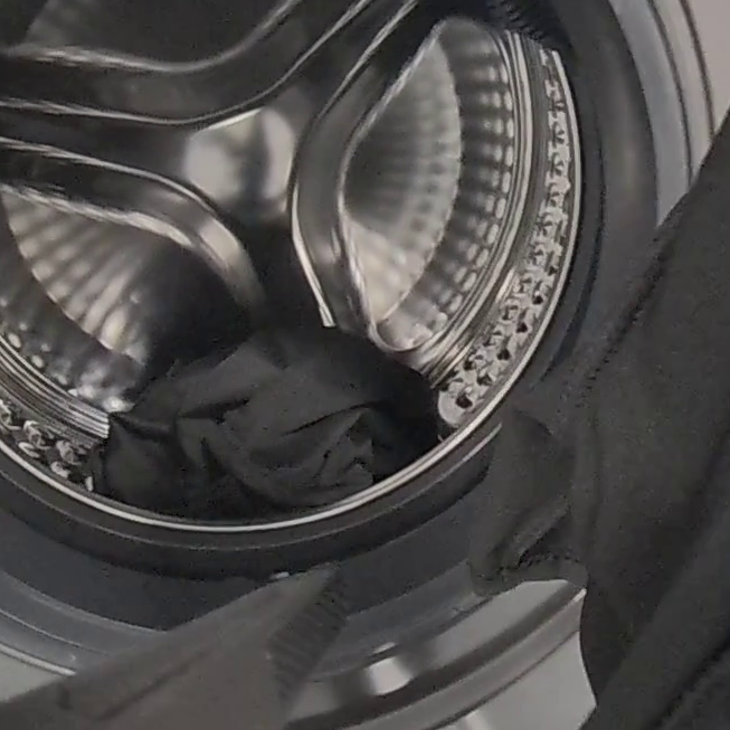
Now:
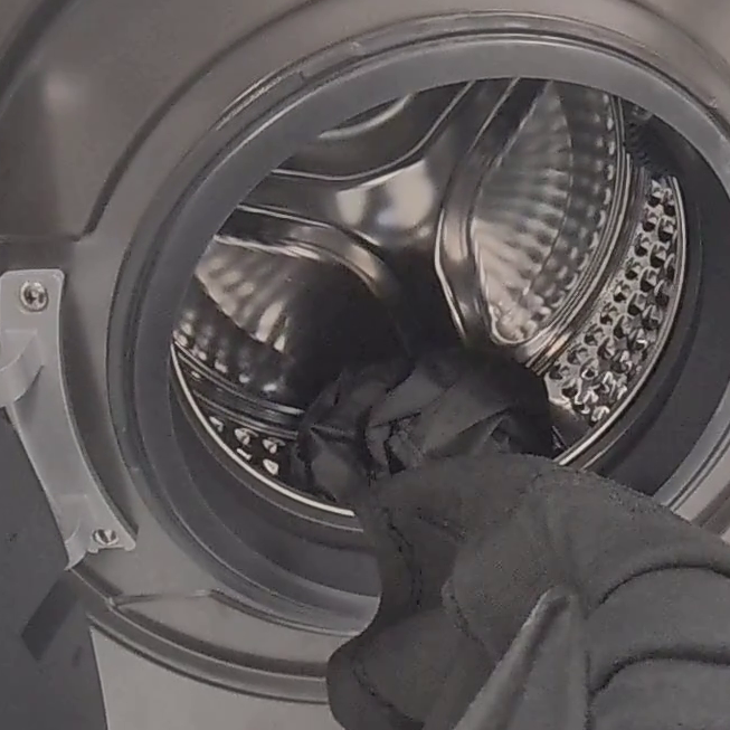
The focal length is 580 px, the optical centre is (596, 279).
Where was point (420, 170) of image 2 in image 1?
[279, 123]
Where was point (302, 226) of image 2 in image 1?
[140, 189]
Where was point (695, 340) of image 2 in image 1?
[599, 268]
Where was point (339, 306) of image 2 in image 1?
[186, 302]
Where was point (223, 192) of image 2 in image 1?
out of view
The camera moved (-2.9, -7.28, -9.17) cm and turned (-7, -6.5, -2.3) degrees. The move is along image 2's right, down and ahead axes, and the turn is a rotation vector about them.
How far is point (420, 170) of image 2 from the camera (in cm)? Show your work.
Match in image 1: (279, 123)
Lens distortion: too large to triangulate
Depth: about 46.9 cm
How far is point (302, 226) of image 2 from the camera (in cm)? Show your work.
Match in image 1: (140, 189)
Lens distortion: too large to triangulate
Depth: about 45.1 cm
